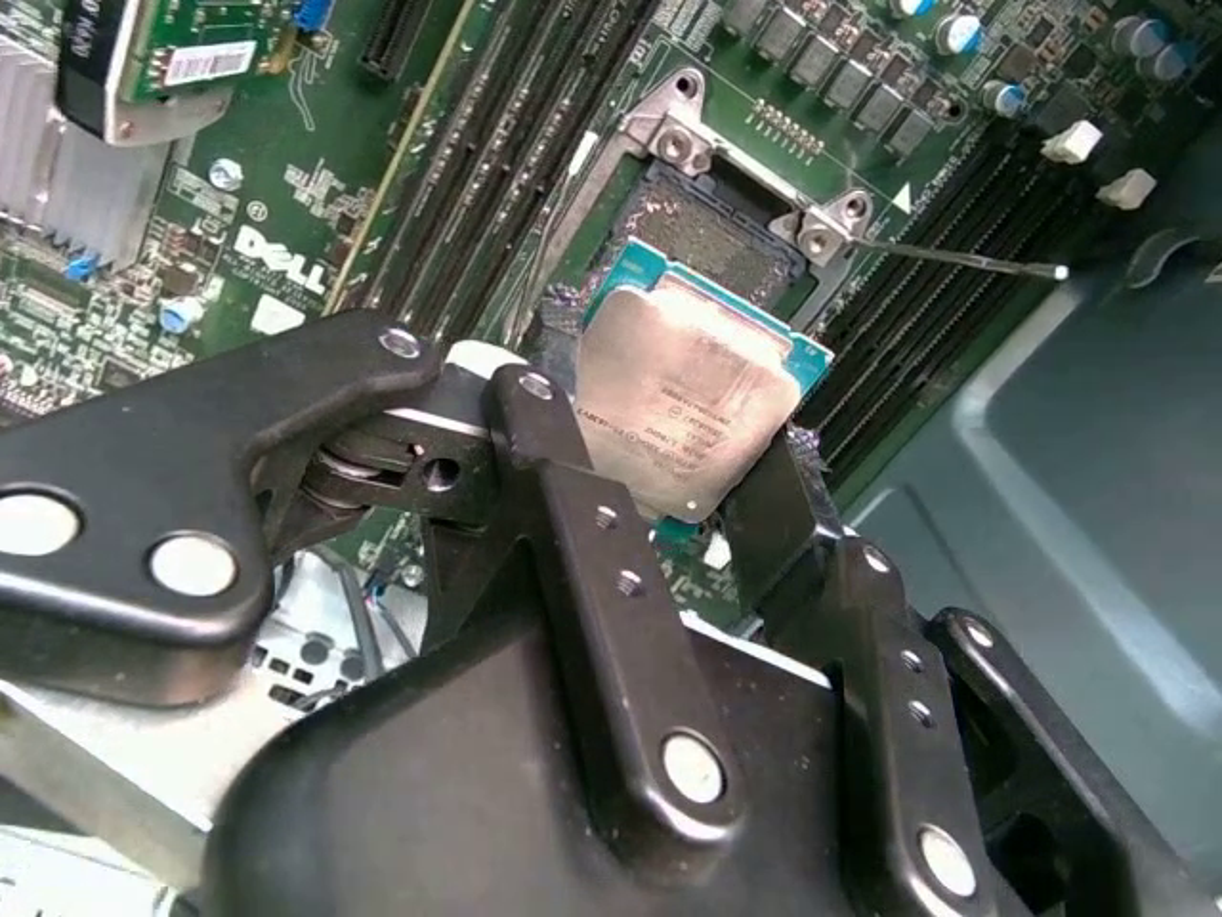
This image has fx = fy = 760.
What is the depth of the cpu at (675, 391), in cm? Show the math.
True span ≈ 4.3 cm
Opposite edges: (579, 327), (763, 450)
Span in pixels = √((763 − 579)² + (450 − 327)²) = 221 px
Distance from the camera = focal length × true span ÷ span in pixels = 760 × 4.3 ÷ 221 = 14.8 cm
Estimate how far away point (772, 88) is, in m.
0.190
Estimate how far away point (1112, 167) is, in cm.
18.7
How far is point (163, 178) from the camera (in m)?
0.203
